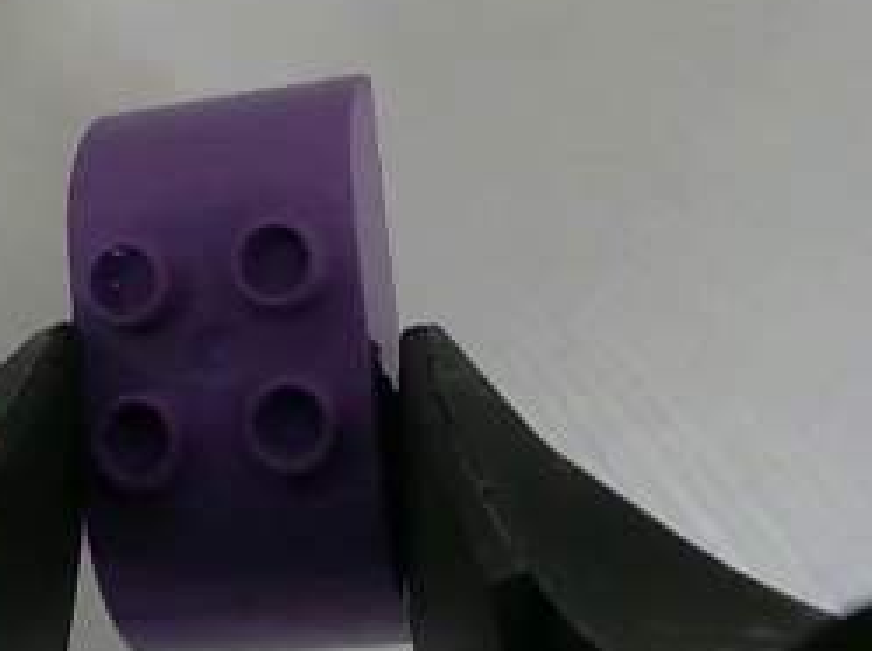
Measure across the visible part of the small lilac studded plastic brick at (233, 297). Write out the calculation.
Real span ≈ 5.7 cm
Opposite edges: (222, 99), (253, 647)
Span in the image = sqrt((253 - 222)^2 + (647 - 99)^2) = 549 px
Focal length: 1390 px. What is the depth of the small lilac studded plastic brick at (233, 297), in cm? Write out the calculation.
Distance from the camera = focal length * real span / span in the image = 1390 * 5.7 / 549 = 14.4 cm
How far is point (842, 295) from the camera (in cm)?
25.2
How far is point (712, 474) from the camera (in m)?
0.246
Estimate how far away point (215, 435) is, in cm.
13.5
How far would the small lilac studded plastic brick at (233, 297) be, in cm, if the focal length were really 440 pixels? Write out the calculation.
Distance from the camera = focal length * real span / span in the image = 440 * 5.7 / 549 = 4.6 cm
